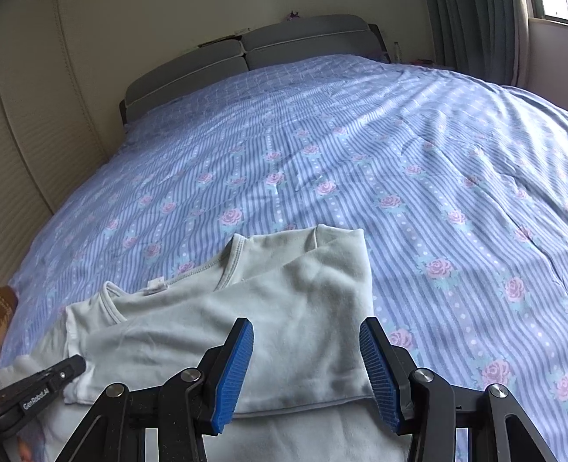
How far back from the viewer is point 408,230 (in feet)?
0.690

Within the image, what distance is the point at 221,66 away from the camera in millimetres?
1490

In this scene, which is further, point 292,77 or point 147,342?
point 292,77

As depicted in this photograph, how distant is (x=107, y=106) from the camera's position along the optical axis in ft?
5.630

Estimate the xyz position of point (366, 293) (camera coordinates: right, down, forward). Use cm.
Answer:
(5.3, 4.0, 16.5)

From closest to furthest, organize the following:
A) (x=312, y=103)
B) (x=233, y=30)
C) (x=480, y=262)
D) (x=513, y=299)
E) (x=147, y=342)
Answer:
(x=513, y=299) < (x=480, y=262) < (x=147, y=342) < (x=312, y=103) < (x=233, y=30)

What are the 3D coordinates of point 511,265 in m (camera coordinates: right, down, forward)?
(0.176, 0.023, 0.152)

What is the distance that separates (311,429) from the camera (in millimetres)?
121

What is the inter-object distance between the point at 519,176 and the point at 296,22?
184.2 centimetres

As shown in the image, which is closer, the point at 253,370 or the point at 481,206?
the point at 253,370

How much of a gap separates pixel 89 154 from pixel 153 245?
6.914ft

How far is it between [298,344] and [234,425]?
69 mm

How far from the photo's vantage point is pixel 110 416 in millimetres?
49

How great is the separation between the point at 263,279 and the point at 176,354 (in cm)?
9.1

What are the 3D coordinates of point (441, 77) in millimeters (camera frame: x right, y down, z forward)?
(572, -596, 764)

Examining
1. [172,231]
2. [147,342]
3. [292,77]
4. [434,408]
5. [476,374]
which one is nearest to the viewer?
[434,408]

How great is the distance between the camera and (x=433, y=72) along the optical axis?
2.889 feet

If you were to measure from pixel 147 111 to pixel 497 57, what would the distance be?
227.1cm

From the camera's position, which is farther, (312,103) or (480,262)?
(312,103)

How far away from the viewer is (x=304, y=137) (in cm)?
40.1

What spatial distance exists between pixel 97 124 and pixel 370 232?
8.173 feet

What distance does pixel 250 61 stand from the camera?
4.903 ft

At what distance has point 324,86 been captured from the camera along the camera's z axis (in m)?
0.761
